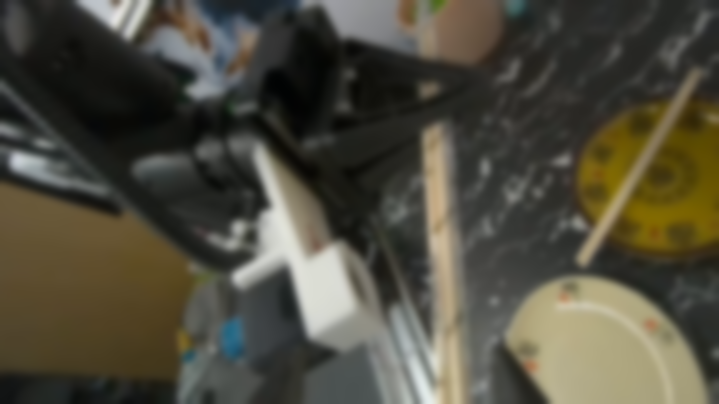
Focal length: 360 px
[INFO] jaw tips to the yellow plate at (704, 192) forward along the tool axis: 19.7 cm.
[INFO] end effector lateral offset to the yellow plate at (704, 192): Right: 25.0 cm.
